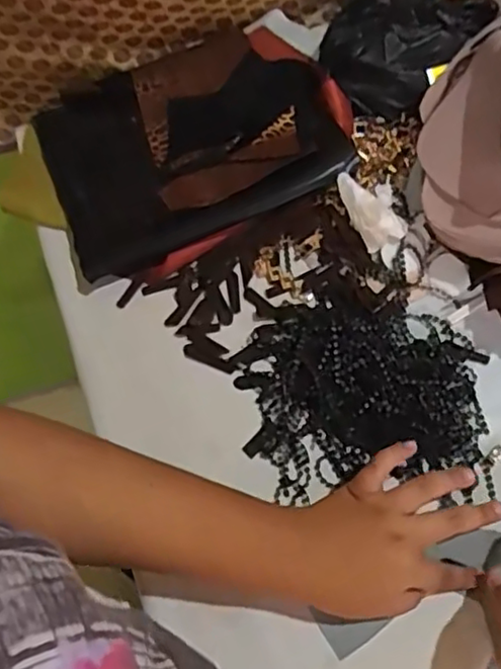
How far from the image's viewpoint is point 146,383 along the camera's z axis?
1.731 feet

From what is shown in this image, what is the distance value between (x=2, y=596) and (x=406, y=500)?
0.29 meters

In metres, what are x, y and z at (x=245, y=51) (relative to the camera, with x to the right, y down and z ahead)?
(-0.005, -0.273, 0.625)

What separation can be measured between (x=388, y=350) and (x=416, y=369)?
27 millimetres

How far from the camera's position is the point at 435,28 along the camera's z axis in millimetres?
514

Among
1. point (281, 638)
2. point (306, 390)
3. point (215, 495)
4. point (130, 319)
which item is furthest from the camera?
point (130, 319)

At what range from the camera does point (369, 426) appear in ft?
1.56

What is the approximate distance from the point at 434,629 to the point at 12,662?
33.1 centimetres

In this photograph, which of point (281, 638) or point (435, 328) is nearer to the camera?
point (281, 638)

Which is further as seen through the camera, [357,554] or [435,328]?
[435,328]

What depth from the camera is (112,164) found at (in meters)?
0.58

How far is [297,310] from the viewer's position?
0.52 m

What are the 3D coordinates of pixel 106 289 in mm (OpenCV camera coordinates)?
(-122, -38, 558)

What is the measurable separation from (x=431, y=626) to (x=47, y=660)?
1.042 feet

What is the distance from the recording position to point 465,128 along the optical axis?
1.554 feet

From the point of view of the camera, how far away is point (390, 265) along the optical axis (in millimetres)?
531

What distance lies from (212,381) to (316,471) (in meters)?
0.11

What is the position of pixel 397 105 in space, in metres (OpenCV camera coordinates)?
(0.127, -0.197, 0.556)

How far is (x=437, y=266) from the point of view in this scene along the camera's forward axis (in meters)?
0.53

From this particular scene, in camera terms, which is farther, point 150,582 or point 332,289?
point 332,289

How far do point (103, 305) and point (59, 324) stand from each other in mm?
519

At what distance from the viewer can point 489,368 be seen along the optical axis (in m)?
0.50

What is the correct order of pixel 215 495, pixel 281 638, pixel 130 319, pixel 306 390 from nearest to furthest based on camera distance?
pixel 215 495
pixel 281 638
pixel 306 390
pixel 130 319
